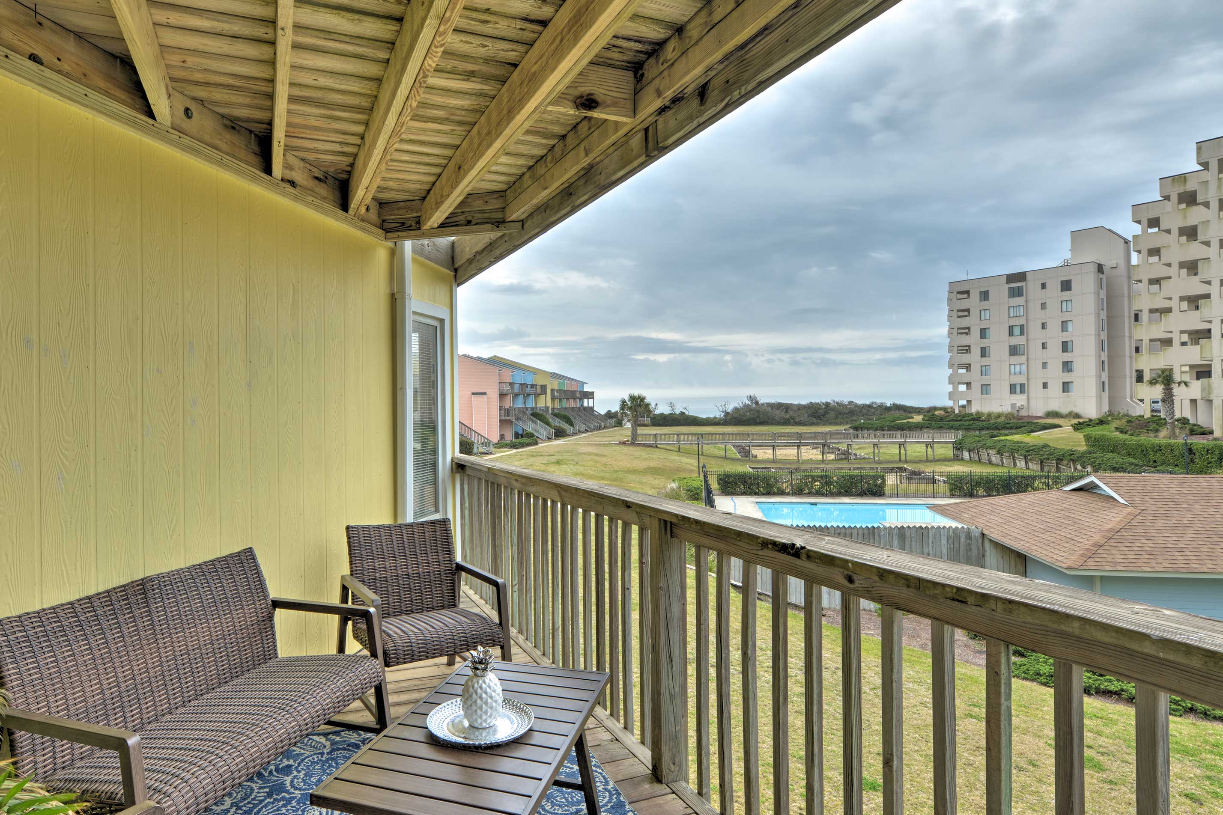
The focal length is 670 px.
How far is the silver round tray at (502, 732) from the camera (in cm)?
206.2
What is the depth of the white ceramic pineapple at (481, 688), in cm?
206.8
